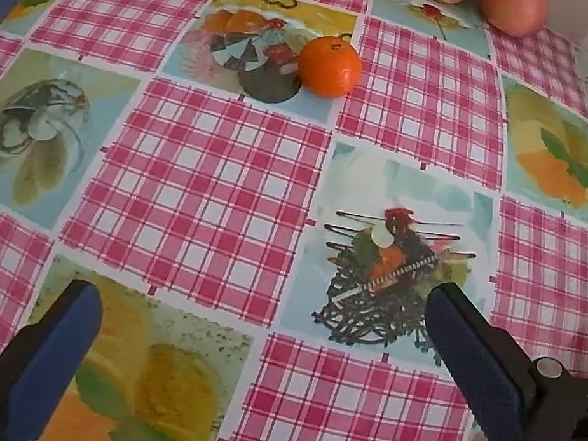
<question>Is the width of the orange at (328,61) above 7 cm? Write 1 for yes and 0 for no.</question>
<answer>0</answer>
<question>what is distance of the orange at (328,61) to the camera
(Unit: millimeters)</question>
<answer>221 mm</answer>
